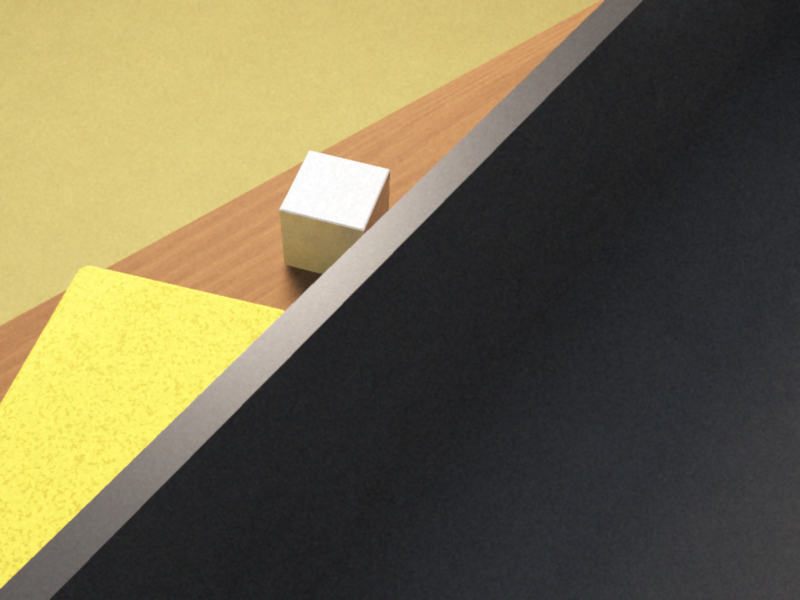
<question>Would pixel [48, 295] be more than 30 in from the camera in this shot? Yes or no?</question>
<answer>Yes.</answer>
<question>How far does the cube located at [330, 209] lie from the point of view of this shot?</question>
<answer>~13.6 in.</answer>
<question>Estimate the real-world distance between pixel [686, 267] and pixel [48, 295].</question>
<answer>~34.6 in.</answer>
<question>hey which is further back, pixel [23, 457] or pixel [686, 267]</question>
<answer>Pixel [686, 267].</answer>
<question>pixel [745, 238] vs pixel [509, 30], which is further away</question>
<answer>Pixel [509, 30].</answer>
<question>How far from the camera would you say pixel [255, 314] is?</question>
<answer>~11.9 in.</answer>
